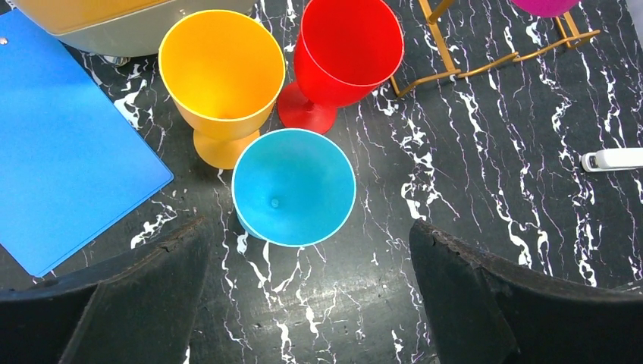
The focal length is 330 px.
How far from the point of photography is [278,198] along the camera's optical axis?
329 mm

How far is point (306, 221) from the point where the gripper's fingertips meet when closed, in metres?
0.124

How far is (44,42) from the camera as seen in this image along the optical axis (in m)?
0.336

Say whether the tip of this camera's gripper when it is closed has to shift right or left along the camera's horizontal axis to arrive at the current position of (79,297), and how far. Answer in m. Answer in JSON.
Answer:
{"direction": "left", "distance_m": 0.045}

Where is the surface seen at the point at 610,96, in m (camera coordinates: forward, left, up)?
(0.544, -0.496, 0.149)

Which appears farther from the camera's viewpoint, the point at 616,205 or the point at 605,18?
the point at 605,18

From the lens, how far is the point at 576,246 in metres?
0.479

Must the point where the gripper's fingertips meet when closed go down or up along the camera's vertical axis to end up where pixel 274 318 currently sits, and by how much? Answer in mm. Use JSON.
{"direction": "down", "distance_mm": 131}

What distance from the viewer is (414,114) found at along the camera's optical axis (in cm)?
44.6

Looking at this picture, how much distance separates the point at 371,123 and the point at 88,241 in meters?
0.349

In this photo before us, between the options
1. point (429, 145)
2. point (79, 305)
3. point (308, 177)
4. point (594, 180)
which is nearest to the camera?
point (79, 305)

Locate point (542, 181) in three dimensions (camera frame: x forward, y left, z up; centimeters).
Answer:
(48.2, -33.7, 0.5)

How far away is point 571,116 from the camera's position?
1.692ft

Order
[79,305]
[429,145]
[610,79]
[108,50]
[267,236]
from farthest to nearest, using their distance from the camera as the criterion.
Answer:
[610,79] → [429,145] → [108,50] → [267,236] → [79,305]

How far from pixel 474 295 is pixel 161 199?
338 mm

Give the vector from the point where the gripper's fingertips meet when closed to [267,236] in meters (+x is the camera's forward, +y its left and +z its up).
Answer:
(0.071, 0.030, -0.016)

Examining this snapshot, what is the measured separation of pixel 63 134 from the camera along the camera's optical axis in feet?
1.090

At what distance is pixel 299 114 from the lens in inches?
15.80

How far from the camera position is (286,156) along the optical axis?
0.267 m

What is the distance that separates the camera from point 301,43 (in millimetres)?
244

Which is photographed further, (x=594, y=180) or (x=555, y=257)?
(x=594, y=180)

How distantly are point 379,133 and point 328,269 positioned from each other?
186 millimetres

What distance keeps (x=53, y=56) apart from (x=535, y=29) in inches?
26.37

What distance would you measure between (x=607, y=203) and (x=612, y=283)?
0.396 ft

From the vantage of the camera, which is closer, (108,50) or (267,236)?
(267,236)

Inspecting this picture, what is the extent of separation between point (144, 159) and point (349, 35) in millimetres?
247

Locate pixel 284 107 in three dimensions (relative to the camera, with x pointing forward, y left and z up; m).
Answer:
(0.400, 0.038, 0.095)
